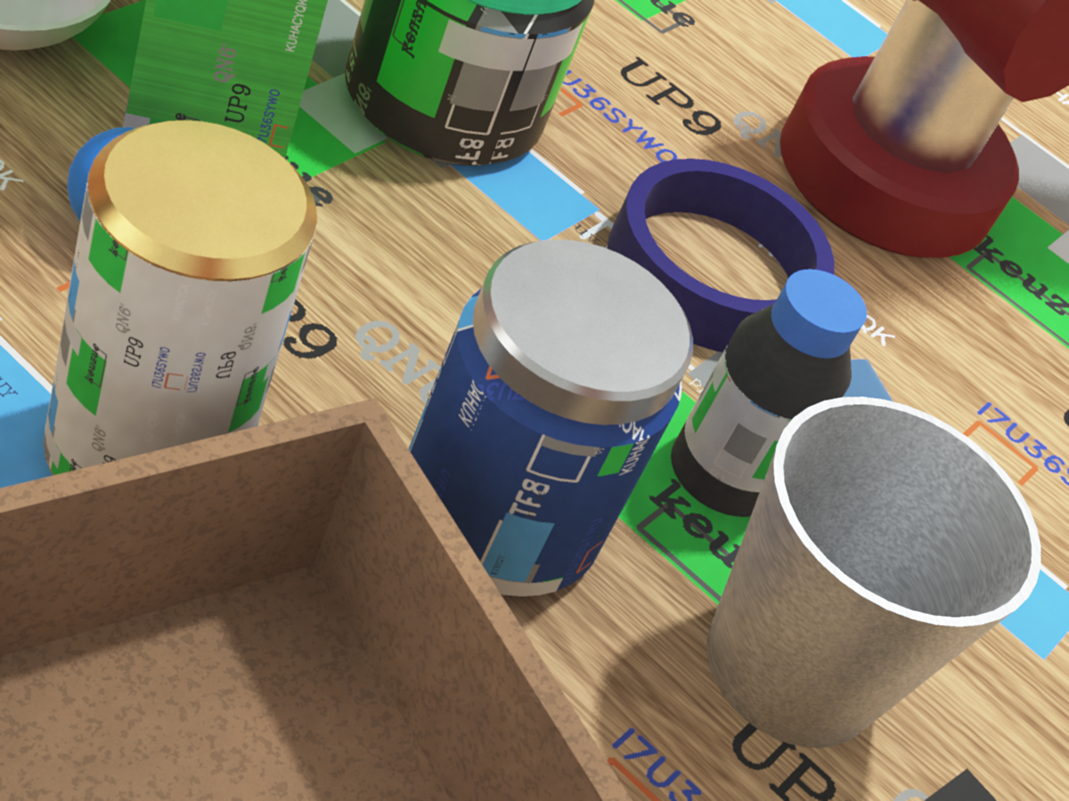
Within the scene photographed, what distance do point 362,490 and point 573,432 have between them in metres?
0.07

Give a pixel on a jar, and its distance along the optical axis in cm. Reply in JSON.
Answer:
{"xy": [551, 408], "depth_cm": 54.1}

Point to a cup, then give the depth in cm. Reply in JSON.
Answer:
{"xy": [887, 538], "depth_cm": 61.8}

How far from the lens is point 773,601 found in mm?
561

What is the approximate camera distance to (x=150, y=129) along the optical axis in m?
0.53

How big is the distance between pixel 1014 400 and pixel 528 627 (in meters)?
0.27

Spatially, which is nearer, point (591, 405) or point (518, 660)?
point (518, 660)

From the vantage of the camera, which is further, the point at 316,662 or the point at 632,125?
the point at 632,125

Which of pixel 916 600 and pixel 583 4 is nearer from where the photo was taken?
pixel 916 600

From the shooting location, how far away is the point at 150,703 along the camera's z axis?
1.758 feet

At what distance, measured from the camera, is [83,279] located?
520 millimetres

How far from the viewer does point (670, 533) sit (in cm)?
65.0

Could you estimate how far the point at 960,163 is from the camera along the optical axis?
2.620ft

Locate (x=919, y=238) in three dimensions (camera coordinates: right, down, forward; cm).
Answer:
(17.0, -7.2, 79.5)

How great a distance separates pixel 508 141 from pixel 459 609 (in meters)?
0.28

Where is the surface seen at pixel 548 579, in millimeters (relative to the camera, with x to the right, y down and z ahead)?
(5, 60, 599)

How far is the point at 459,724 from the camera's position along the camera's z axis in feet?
1.74

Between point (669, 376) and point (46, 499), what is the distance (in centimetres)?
18.7

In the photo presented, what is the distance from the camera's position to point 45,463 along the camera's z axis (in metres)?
0.59
